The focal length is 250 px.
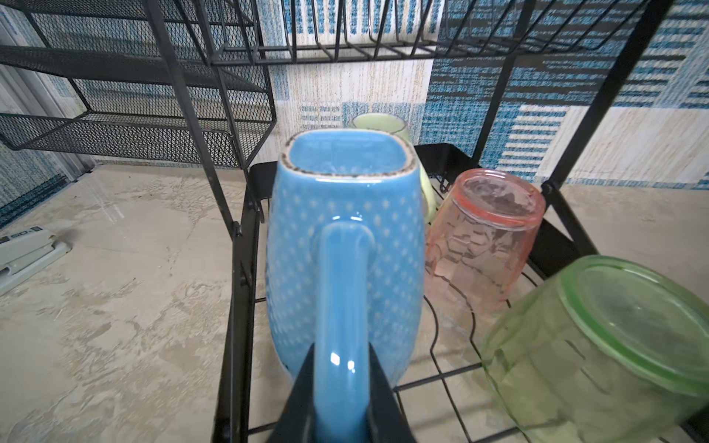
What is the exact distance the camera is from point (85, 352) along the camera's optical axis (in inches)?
8.50

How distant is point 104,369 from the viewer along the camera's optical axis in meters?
0.206

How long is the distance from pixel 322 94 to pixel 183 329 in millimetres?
326

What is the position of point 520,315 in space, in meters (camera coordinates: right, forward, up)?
(0.112, 0.155, -0.059)

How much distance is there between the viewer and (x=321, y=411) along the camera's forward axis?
5.6cm

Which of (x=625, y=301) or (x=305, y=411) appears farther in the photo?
(x=625, y=301)

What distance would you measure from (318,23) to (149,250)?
1.129 feet

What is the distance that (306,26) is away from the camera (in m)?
0.328

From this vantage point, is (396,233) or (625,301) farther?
(625,301)

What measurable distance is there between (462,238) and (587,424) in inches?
4.26

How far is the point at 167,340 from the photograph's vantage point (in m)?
0.223

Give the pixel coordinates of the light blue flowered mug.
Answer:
[307, 248]

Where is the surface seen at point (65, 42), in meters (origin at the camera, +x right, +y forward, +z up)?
(-0.383, 0.342, 0.225)

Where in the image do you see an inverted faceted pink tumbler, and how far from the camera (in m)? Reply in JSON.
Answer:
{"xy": [483, 244], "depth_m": 0.175}

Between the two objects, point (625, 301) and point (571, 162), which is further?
point (571, 162)

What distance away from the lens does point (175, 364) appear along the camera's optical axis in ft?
0.686

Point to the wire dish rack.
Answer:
[239,291]

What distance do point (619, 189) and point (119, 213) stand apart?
757 mm

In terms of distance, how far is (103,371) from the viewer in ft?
0.672

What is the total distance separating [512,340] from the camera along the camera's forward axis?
6.23 inches
